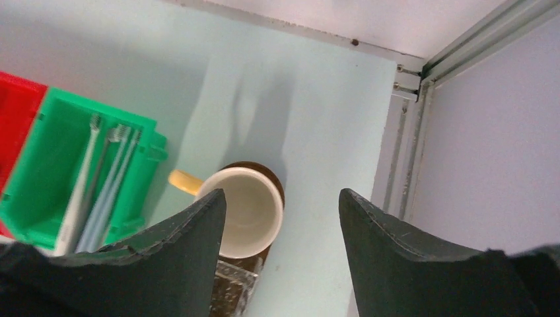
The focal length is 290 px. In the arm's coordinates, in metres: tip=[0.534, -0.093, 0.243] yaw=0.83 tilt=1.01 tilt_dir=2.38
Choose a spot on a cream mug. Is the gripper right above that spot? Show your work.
Cream mug: pixel (249, 184)
Spot straight below the gripper: (277, 193)
Offset right in the picture ≈ -0.026 m
Offset up in the picture ≈ 0.009 m
Picture right, in the arm's axes = (cos(yaw), sin(yaw)) = (cos(0.83), sin(0.83)) = (0.675, 0.738)
Picture up, in the arm's axes = (-sin(yaw), cos(yaw)) = (-0.738, 0.675)
Move = offset right * picture right + offset up * picture up = -0.026 * (0.675, 0.738) + 0.009 * (-0.738, 0.675) = (-0.024, -0.013) m
Target = tip + move = (0.534, -0.093) + (-0.024, -0.013) = (0.510, -0.106) m
Length of the move = sqrt((-0.024)^2 + (-0.013)^2) = 0.027 m
Lined up (within 0.02 m)? 0.027 >= 0.02, so no
